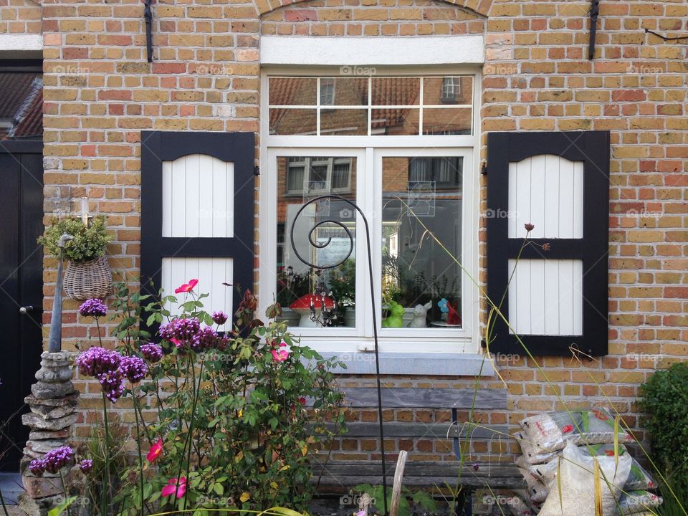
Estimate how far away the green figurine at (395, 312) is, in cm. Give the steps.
Opposite edges: (393, 300), (393, 328)
Actual span ≈ 18.8 cm
Span in pixels = 328 - 300 = 28 px
Focal length ≈ 590 px
Depth = focal length · actual span / span in pixels = 590 · 18.8 / 28 = 396.1 cm
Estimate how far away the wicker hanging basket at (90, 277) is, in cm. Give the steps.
Opposite edges: (62, 279), (112, 279)
Actual span ≈ 29.5 cm
Span in pixels = 112 - 62 = 50 px
Depth = focal length · actual span / span in pixels = 590 · 29.5 / 50 = 348.1 cm
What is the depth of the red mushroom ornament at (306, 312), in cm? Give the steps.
Opposite edges: (289, 307), (334, 307)
Actual span ≈ 30.7 cm
Span in pixels = 334 - 289 = 45 px
Depth = focal length · actual span / span in pixels = 590 · 30.7 / 45 = 402.5 cm
